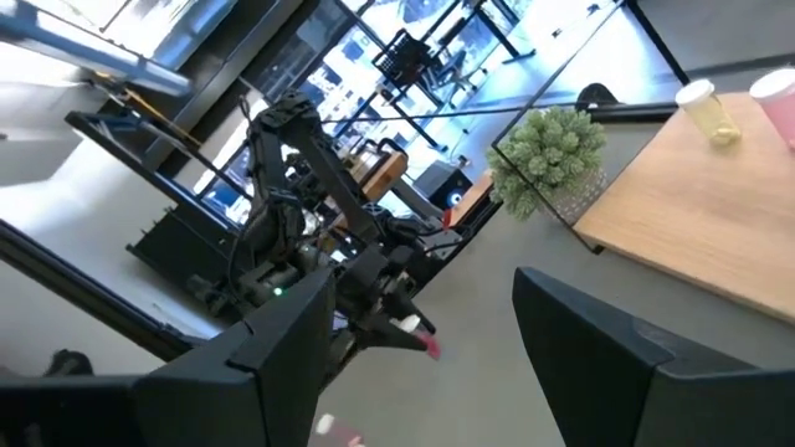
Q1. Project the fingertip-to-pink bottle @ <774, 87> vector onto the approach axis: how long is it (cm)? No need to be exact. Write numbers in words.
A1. twenty centimetres

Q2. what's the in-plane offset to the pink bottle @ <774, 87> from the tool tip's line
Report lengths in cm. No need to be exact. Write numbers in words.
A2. right: twenty-six centimetres; up: five centimetres

